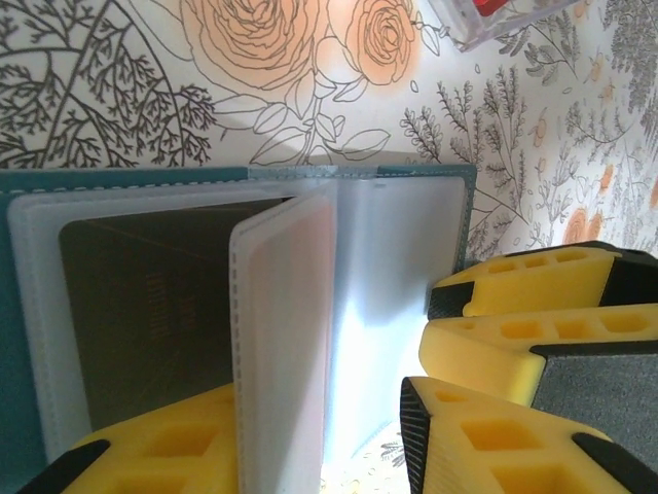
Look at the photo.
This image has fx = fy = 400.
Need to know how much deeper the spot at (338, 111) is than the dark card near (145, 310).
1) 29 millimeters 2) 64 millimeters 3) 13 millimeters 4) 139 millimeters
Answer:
1) 29 millimeters
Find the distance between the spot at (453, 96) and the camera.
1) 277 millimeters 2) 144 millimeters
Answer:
2) 144 millimeters
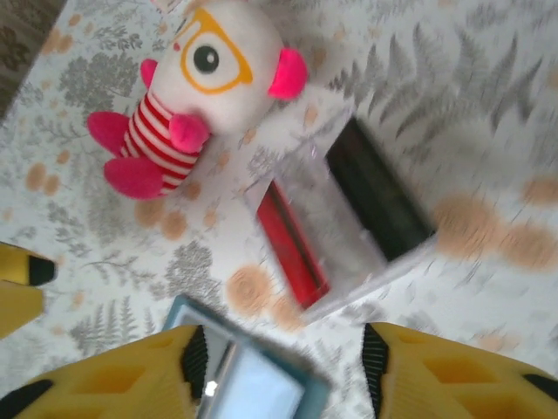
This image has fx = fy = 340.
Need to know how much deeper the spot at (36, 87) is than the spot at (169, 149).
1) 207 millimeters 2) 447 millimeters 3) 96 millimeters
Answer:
1) 207 millimeters
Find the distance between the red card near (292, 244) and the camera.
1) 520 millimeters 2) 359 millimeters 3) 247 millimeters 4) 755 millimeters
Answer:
3) 247 millimeters
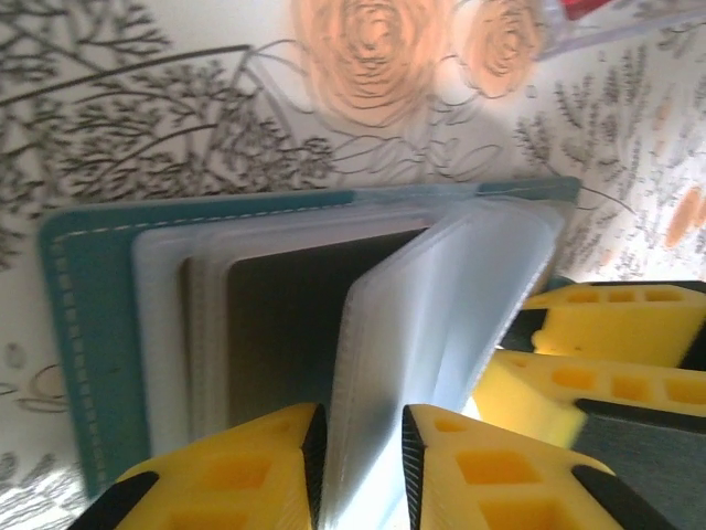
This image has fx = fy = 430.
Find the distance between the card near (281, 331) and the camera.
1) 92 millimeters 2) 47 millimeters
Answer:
1) 92 millimeters
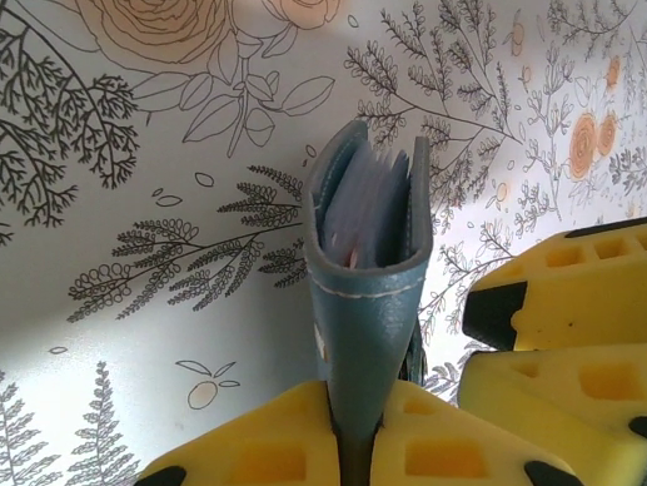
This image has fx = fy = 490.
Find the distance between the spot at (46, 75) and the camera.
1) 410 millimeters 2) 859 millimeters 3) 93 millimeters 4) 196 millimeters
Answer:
3) 93 millimeters
